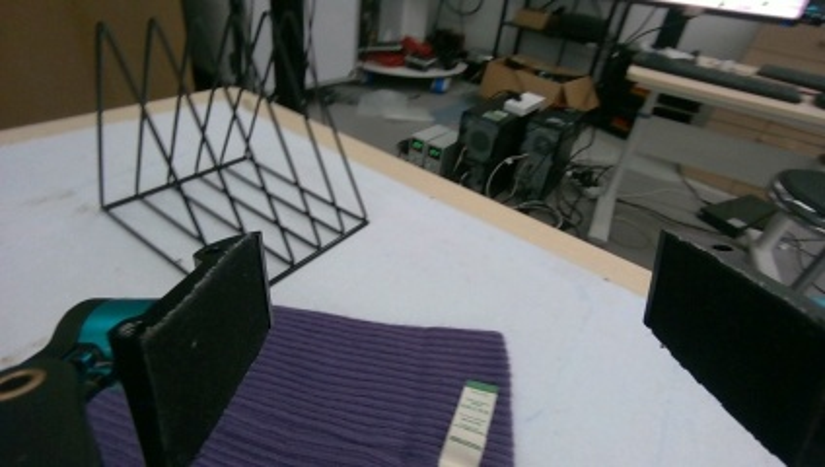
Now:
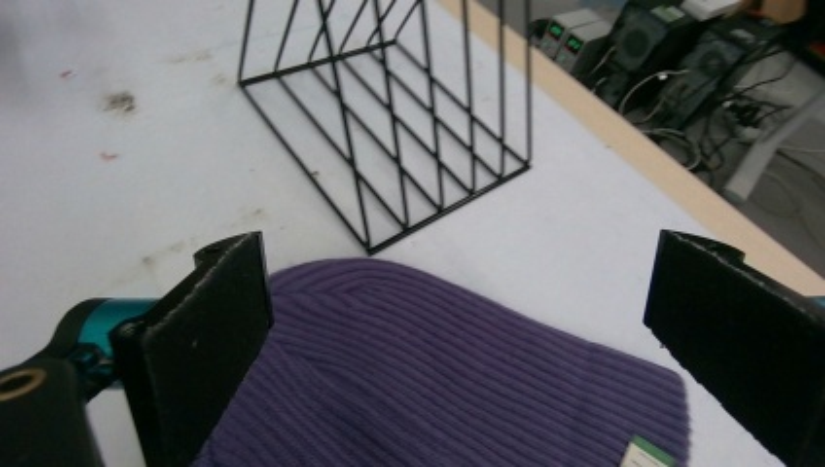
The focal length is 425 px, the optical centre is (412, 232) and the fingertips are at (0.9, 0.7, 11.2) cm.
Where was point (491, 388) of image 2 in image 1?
[341, 375]
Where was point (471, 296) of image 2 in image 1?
[319, 314]
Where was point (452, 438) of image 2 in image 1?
[309, 419]
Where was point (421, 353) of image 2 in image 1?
[277, 363]
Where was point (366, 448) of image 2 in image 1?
[231, 444]
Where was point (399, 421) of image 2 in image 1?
[260, 417]
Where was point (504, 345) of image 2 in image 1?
[350, 342]
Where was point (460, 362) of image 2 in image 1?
[312, 362]
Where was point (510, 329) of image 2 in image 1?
[355, 330]
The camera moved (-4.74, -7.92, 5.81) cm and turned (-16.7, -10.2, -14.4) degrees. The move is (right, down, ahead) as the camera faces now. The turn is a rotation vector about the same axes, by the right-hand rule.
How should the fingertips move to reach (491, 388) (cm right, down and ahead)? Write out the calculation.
Same point in image 1: (341, 375)
Lens distortion: small
Without the rotation = (341, 375) rotated by (16.7, 10.2, 14.4) degrees = (402, 234)
Disparity in y = 234 − 388 = -154 px
Pixels from centre = 234 − 232 = 2 px
Depth = (focal length × move down − pixels from centre × move ahead) / disparity = (425 × (-7.92) − 2 × 5.81) / (-154) = (-3366 − 11.62) / (-154) = -3377.62 / (-154) = 21.9 cm
Right of the camera = (x − centre x) × depth / focal length = (491 − 412) × 21.9 / 425 = 4.1 cm
Down from the camera = (y − centre y) × depth / focal length = (388 − 232) × 21.9 / 425 = 8.0 cm
Offset = (right, down, depth) − fingertips = (4.1, 8.0, 21.9) − (0.9, 0.7, 11.2) = (3.2, 7.3, 10.7) cm
If I closed now, would that point be between the fingertips? no
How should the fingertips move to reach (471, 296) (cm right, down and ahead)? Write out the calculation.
Same point in image 1: (319, 314)
Lens distortion: small
Without the rotation = (319, 314) rotated by (16.7, 10.2, 14.4) degrees = (395, 174)
Disparity in y = 174 − 296 = -122 px
Pixels from centre = 174 − 232 = -58 px
Depth = (focal length × move down − pixels from centre × move ahead) / disparity = (425 × (-7.92) − (-58) × 5.81) / (-122) = (-3366 − (-336.98)) / (-122) = -3029.02 / (-122) = 24.8 cm
Right of the camera = (x − centre x) × depth / focal length = (471 − 412) × 24.8 / 425 = 3.4 cm
Down from the camera = (y − centre y) × depth / focal length = (296 − 232) × 24.8 / 425 = 3.7 cm
Offset = (right, down, depth) − fingertips = (3.4, 3.7, 24.8) − (0.9, 0.7, 11.2) = (2.5, 3.0, 13.6) cm
If I closed now, would that point be between the fingertips? no
